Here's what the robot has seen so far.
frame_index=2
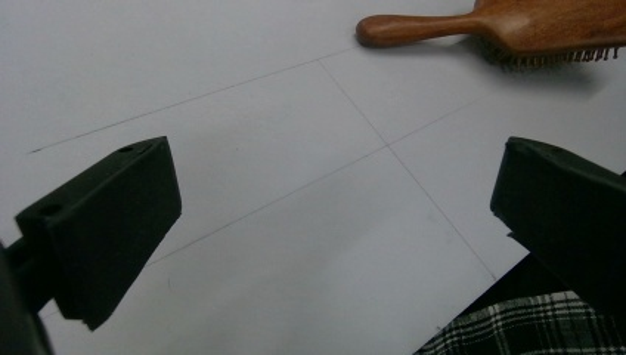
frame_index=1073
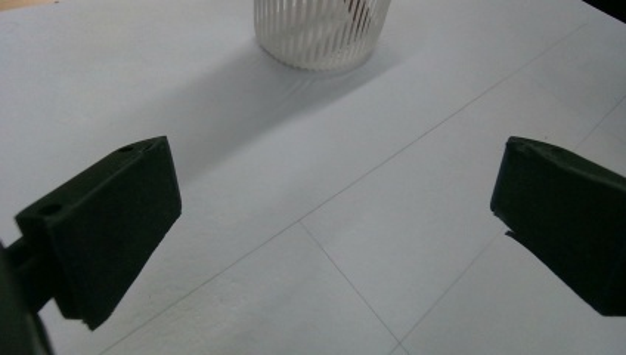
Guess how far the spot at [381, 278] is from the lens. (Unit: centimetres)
About 19.9 cm.
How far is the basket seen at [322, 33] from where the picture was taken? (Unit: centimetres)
About 25.5 cm from the camera.
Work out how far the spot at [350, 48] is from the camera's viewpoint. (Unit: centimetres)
Roughly 27.9 cm from the viewpoint.
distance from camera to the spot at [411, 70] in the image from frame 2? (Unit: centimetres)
Estimated at 26.8 cm.
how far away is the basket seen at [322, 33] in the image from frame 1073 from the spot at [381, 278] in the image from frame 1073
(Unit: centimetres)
Somewhere around 19.0 cm.
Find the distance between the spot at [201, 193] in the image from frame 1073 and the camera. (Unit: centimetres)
21.1 cm or so.
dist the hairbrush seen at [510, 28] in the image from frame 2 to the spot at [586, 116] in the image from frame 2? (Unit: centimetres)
Close to 10.4 cm.
